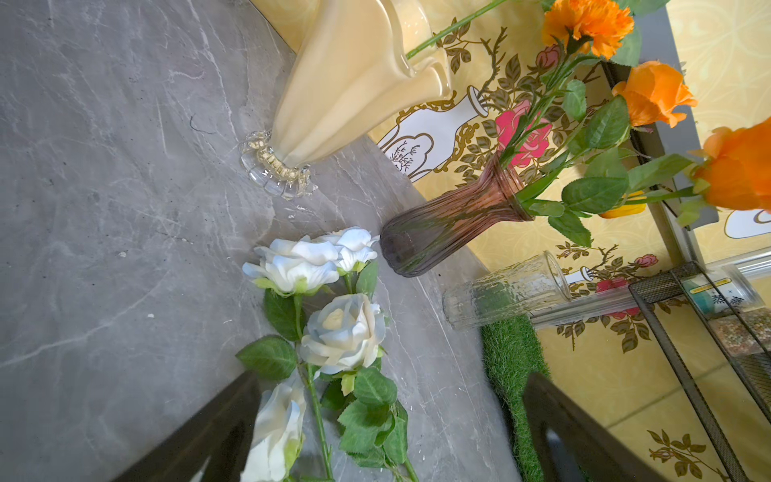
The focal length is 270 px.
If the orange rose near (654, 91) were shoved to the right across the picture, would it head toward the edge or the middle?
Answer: The edge.
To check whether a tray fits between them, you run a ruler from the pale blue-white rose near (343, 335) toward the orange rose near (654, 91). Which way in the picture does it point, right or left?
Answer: Right.
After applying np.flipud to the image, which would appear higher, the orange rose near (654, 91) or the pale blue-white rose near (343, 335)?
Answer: The pale blue-white rose.
